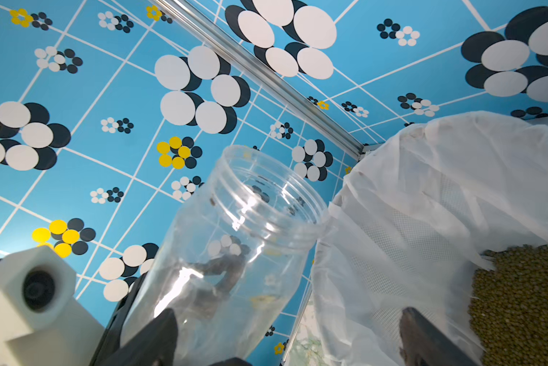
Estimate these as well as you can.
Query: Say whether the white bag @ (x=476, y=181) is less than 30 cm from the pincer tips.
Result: Yes
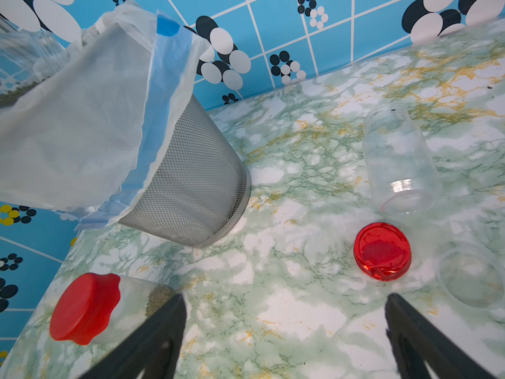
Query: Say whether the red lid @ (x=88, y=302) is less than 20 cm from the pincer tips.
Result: No
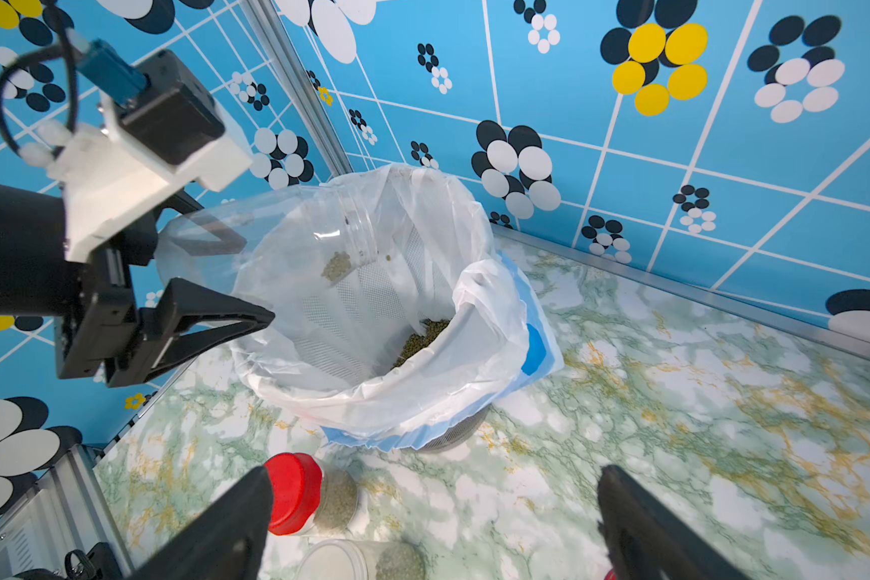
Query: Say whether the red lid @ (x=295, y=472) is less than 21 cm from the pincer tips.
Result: No
